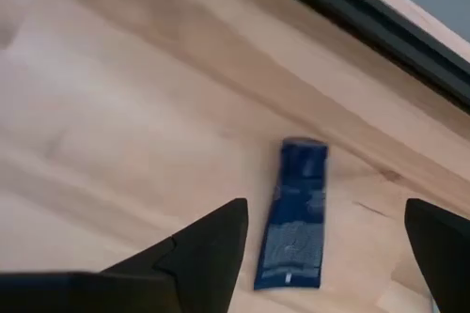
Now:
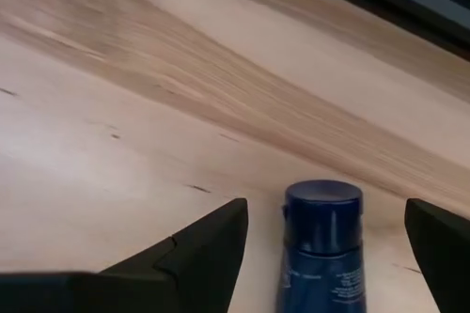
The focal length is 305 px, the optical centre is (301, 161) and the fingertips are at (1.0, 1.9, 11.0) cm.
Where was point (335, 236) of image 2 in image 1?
[310, 168]
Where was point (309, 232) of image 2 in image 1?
[296, 164]
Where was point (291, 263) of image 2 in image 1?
[282, 183]
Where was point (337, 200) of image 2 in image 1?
[313, 146]
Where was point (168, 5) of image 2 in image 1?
[217, 12]
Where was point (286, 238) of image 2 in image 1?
[280, 167]
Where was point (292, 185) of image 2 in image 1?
[285, 138]
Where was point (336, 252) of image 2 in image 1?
[311, 177]
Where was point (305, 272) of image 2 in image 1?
[290, 188]
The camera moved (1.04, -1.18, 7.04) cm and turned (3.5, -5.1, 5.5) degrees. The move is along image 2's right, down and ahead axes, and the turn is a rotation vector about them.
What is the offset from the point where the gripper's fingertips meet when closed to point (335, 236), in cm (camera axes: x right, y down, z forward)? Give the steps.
Same point in image 1: (310, 168)
Lens distortion: small
Corrected for the turn = (310, 168) rotated by (-3.5, 5.1, -5.5) degrees = (339, 185)
Shift in y = 185 − 236 = -51 px
Pixels from centre = 185 − 161 = 24 px
Depth = (focal length × move down − pixels from centre × move ahead) / shift = (305 × (-1.18) − 24 × 7.04) / (-51) = (-359.9 − 168.96) / (-51) = -528.86 / (-51) = 10.4 cm
Right of the camera = (x − centre x) × depth / focal length = (335 − 301) × 10.4 / 305 = 1.2 cm
Down from the camera = (y − centre y) × depth / focal length = (236 − 161) × 10.4 / 305 = 2.6 cm
From the fingertips = (right, down, depth) − fingertips = (1.2, 2.6, 10.4) − (1.0, 1.9, 11.0) = (0.2, 0.7, -0.6) cm
Between the fingers? yes
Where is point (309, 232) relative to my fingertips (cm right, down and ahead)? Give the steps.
Same point in image 1: (296, 164)
Lens distortion: small
Corrected for the turn = (296, 164) rotated by (-3.5, 5.1, -5.5) degrees = (324, 182)
Shift in y = 182 − 232 = -50 px
Pixels from centre = 182 − 161 = 21 px
Depth = (focal length × move down − pixels from centre × move ahead) / shift = (305 × (-1.18) − 21 × 7.04) / (-50) = (-359.9 − 147.84) / (-50) = -507.74 / (-50) = 10.2 cm
Right of the camera = (x − centre x) × depth / focal length = (309 − 301) × 10.2 / 305 = 0.3 cm
Down from the camera = (y − centre y) × depth / focal length = (232 − 161) × 10.2 / 305 = 2.4 cm
From the fingertips = (right, down, depth) − fingertips = (0.3, 2.4, 10.2) − (1.0, 1.9, 11.0) = (-0.7, 0.5, -0.8) cm
Between the fingers? yes
